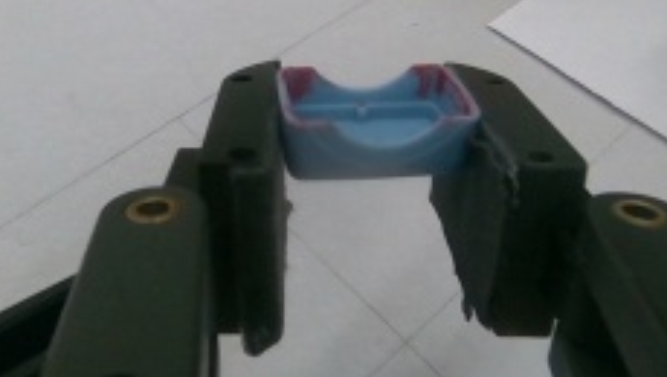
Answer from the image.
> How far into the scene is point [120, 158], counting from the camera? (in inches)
6.9
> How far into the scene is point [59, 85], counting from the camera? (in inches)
7.5
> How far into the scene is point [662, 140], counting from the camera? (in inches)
7.2
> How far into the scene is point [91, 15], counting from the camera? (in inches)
8.2
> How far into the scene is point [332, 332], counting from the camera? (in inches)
5.8
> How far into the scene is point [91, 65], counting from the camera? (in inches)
7.7
